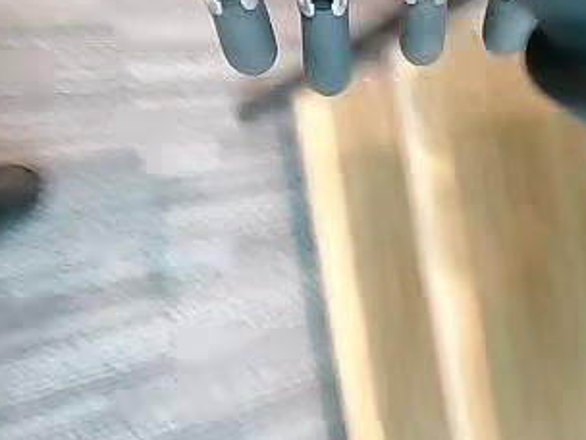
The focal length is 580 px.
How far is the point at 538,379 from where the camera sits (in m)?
0.385

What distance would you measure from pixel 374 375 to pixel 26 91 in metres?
0.409

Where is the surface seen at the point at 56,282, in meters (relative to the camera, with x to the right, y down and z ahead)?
(-0.204, 0.053, 0.558)

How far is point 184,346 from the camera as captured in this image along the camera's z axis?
1.965 feet

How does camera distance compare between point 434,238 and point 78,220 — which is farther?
point 78,220

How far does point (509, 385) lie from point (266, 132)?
0.367 metres

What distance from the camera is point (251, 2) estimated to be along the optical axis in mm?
138

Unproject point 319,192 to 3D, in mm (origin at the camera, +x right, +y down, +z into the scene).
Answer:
(26, -27, 558)

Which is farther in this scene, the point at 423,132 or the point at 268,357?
the point at 268,357

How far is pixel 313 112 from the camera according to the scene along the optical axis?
55.2 centimetres

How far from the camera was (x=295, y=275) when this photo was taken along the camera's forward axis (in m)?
0.646

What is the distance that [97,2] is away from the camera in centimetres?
56.9

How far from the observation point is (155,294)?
590 mm

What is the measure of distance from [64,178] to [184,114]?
12.3 cm

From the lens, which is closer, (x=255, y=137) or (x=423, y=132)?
(x=423, y=132)

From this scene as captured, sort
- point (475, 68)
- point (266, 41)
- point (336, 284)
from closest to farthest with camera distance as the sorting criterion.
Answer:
point (266, 41) < point (475, 68) < point (336, 284)

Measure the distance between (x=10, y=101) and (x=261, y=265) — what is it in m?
0.276

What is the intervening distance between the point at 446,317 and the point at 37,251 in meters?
0.363

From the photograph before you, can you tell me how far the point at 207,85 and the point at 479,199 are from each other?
33.8cm

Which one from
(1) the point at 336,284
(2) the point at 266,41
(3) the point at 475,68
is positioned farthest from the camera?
(1) the point at 336,284

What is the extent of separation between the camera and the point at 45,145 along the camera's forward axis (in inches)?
21.84

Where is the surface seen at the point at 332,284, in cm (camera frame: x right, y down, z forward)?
(3.9, 6.1, 56.5)

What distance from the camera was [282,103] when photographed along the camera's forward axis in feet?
1.816
